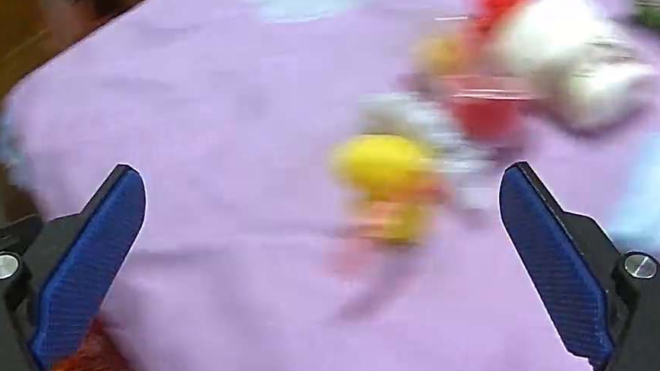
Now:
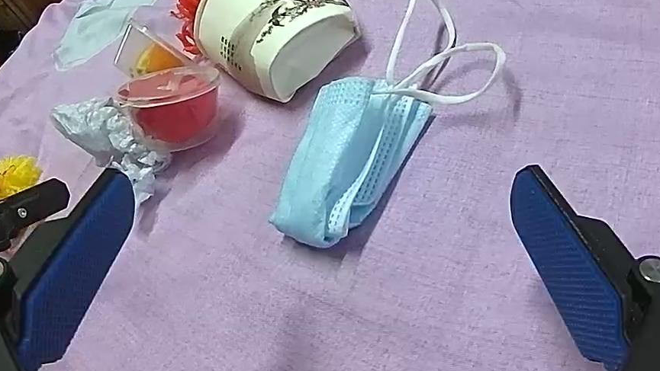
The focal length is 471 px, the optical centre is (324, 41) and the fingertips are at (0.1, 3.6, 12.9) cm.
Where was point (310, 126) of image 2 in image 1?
[647, 161]
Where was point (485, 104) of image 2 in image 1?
out of view
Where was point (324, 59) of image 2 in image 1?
[623, 105]
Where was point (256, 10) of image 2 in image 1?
[579, 47]
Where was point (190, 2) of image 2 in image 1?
[495, 15]
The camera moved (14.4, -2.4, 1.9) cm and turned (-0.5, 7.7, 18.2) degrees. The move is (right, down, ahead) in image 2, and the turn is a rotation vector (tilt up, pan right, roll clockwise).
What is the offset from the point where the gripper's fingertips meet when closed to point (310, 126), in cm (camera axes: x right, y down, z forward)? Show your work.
Match in image 1: (647, 161)
Lens distortion: too large to triangulate
Depth ≈ 17.2 cm
Right of the camera = (x - centre x) · depth / focal length = (310 - 324) · 17.2 / 471 = -0.5 cm
Down from the camera = (y - centre y) · depth / focal length = (126 - 41) · 17.2 / 471 = 3.1 cm
From the fingertips = (right, down, depth) - fingertips = (-0.5, 3.1, 17.2) - (0.1, 3.6, 12.9) = (-0.6, -0.5, 4.3) cm
Would closing now pinch that exact spot? no
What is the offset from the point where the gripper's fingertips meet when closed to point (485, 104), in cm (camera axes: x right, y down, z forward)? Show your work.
Match in image 1: out of view, so can't triangulate
Depth ≈ 18.0 cm
Right of the camera ≈ 6.5 cm
Down from the camera ≈ 2.5 cm
From the fingertips = (right, down, depth) - fingertips = (6.5, 2.5, 18.0) - (0.1, 3.6, 12.9) = (6.4, -1.1, 5.1) cm
Would closing now pinch that exact spot? no
